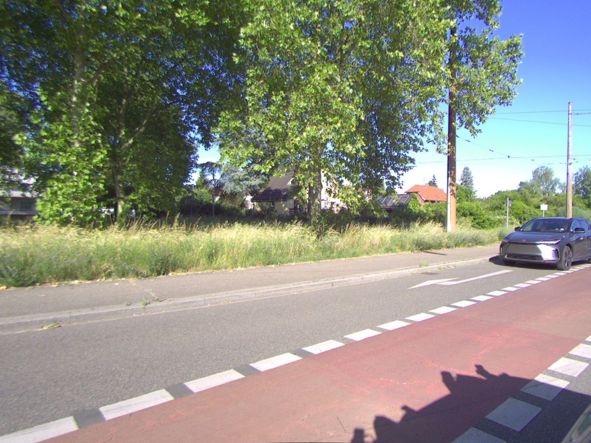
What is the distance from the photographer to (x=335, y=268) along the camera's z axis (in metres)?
9.66

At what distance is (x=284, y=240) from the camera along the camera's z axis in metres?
11.7

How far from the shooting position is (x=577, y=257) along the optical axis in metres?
11.1

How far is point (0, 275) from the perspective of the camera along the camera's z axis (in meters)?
7.06

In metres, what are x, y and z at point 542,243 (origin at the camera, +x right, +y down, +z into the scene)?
(7.41, 0.63, 10.68)

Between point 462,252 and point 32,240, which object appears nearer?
point 32,240

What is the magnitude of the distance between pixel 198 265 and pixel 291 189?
13.3 meters

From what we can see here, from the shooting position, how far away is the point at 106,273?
8.07 metres

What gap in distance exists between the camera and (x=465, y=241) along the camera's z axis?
16628mm

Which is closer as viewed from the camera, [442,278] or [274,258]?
[442,278]

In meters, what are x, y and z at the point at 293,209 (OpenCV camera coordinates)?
(-0.17, -1.30, 42.02)

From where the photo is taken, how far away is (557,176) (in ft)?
211

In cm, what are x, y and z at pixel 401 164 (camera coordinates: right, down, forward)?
(496, -254, 1685)

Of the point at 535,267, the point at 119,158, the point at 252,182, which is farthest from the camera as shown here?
the point at 252,182

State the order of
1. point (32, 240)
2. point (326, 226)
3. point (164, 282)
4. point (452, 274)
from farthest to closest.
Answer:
point (326, 226) → point (452, 274) → point (32, 240) → point (164, 282)

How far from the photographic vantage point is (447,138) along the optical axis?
15975mm

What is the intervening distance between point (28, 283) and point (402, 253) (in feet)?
35.0

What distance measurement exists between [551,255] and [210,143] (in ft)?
73.8

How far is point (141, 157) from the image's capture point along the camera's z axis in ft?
59.5

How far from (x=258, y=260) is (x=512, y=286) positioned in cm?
617

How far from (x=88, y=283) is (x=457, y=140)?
17941 mm

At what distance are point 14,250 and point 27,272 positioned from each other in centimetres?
56
